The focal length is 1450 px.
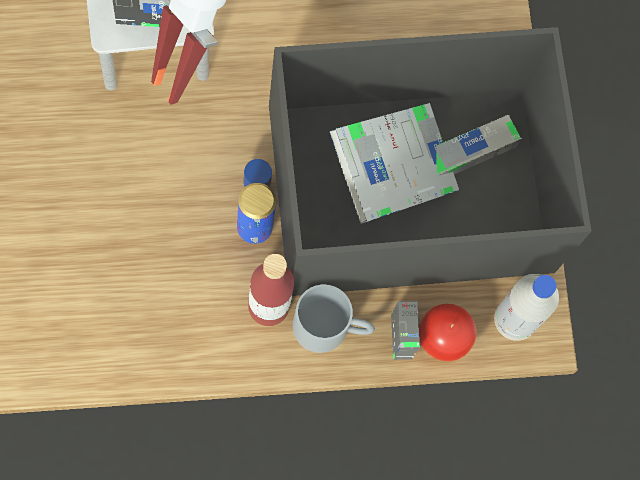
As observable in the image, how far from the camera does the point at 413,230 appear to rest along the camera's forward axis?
7.113ft

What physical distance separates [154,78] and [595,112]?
1.51 metres

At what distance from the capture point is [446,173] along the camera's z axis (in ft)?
7.11

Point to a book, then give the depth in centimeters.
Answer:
[392,162], 210.2 centimeters

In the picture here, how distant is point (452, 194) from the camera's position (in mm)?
2188

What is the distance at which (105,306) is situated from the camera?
2.11 meters

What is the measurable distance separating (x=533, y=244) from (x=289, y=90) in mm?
432

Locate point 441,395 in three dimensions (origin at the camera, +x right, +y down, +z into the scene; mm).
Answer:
(244, 312, 2915)

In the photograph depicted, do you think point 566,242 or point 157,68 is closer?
point 157,68

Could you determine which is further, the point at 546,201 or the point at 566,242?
the point at 546,201

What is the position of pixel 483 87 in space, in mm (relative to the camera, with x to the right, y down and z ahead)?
(249, -232, 2210)

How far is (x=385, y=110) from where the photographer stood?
7.279 ft

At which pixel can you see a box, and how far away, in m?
[405, 330], 2.040 m

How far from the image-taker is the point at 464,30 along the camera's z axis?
7.442ft

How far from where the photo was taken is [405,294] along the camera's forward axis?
214.3cm

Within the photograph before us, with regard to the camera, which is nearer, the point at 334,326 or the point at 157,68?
the point at 157,68

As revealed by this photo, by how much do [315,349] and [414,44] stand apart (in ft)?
1.50

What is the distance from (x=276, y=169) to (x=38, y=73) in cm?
39.3

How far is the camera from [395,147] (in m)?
2.11
